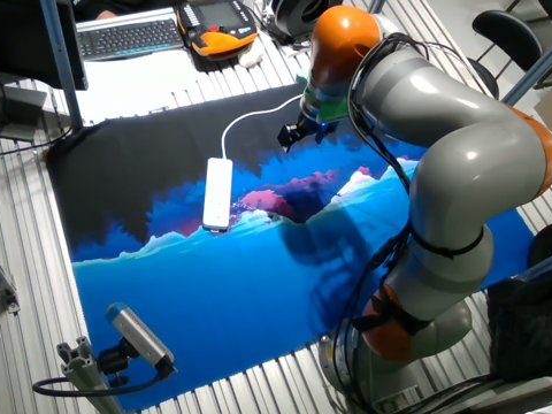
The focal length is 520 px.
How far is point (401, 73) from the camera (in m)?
0.85
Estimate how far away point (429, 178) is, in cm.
73.0
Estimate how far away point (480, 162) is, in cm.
70.0
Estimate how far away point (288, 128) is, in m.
1.24
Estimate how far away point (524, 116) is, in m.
0.77
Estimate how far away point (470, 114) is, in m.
0.80
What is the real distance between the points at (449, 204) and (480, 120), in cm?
15.8
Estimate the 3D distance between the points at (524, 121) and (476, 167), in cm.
13.1
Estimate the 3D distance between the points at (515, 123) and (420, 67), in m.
0.18
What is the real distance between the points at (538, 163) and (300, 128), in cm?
59.9
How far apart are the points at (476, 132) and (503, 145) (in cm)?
4.0
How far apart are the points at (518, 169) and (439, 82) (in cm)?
19.8
